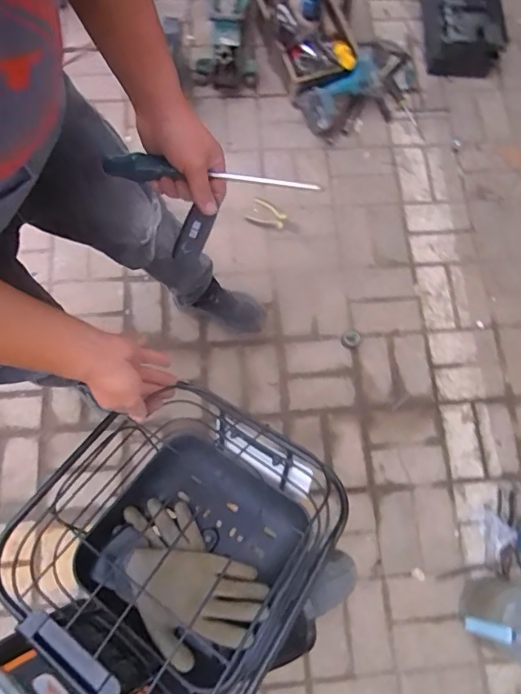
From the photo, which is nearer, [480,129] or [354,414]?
[354,414]

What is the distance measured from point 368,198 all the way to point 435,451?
28.66 inches

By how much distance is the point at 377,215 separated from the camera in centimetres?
138.0

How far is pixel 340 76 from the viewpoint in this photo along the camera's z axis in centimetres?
138.8

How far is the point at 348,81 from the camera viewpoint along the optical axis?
1.398 meters

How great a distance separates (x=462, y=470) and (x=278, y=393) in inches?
19.47

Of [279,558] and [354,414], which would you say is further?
[354,414]

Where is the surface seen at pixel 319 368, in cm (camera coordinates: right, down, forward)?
(15.3, 5.7, 125.9)

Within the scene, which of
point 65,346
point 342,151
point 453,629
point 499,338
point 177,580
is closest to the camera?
point 65,346

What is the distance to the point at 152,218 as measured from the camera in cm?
76.6

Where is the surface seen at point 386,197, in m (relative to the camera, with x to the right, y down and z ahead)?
(0.365, -0.435, 1.400)

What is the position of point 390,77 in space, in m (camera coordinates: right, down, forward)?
(0.409, -0.849, 1.514)

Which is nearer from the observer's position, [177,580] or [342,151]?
[177,580]

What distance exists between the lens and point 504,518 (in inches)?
45.17

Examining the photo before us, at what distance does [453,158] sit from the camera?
144.3 centimetres

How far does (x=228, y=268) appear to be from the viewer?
1.297 meters

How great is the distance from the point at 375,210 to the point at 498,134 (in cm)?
49.3

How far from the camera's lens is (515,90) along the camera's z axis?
1.515 m

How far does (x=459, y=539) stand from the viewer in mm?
1141

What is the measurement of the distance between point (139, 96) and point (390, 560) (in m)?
1.077

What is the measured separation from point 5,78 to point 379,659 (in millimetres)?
1221

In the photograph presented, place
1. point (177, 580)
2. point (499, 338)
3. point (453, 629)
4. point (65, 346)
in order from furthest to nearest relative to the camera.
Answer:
point (499, 338) > point (453, 629) > point (177, 580) > point (65, 346)

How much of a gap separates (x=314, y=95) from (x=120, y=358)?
3.801 feet
